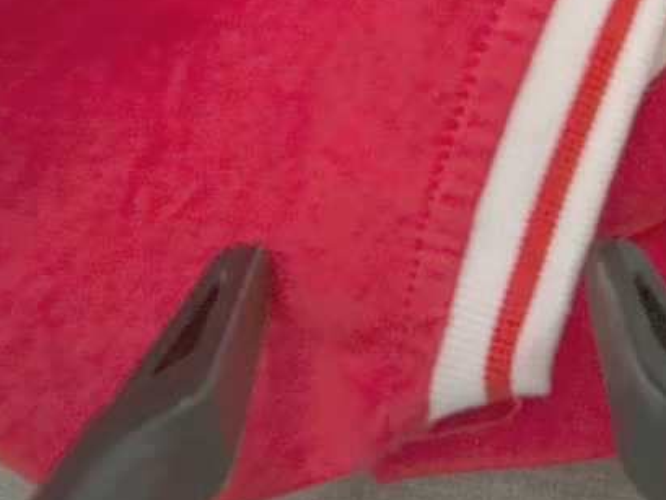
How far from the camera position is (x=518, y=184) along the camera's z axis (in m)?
0.102

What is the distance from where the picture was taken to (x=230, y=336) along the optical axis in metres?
0.097

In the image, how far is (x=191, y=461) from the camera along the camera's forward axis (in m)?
0.087

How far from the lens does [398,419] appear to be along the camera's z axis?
4.51 inches

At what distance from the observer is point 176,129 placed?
125 millimetres

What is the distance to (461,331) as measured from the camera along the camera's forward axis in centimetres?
10.9

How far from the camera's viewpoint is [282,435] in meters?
0.124

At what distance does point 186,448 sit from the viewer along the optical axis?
86mm

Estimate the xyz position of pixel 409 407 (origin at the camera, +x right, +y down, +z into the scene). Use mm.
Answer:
(11, 22, 113)

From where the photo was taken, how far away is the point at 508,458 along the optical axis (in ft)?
0.452
